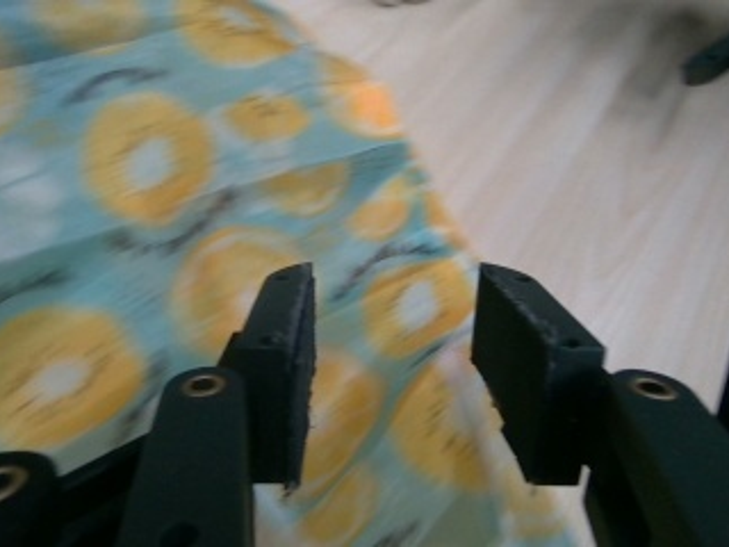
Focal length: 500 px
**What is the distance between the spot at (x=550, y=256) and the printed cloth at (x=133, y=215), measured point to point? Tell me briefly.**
About 0.178 m apart.

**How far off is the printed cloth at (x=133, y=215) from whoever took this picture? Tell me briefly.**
About 0.177 m.

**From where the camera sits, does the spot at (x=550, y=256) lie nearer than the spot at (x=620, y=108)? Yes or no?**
Yes.

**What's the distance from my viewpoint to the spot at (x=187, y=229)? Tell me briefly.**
Maybe 0.180 m.

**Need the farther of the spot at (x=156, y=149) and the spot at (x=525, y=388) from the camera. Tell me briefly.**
My answer is the spot at (x=156, y=149).

